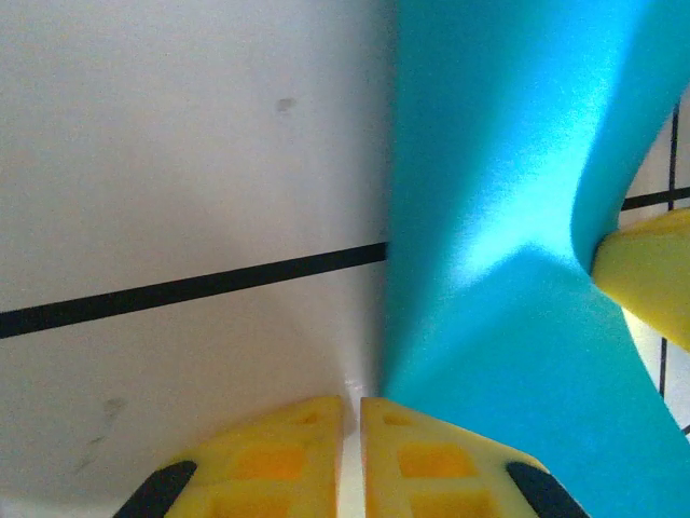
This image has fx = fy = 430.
the surface at 30,171 distance to camera:
0.063 m
Euclidean the surface at 245,218–the surface at 424,469:
0.054 m
distance the surface at 258,375 to the surface at 555,308:
0.091 m
the surface at 30,171 / the surface at 550,90 distance:
0.115 m
the surface at 380,329 z-depth:
0.097 m
camera depth of the surface at 258,375:
0.085 m
measured depth of the surface at 245,218:
0.079 m
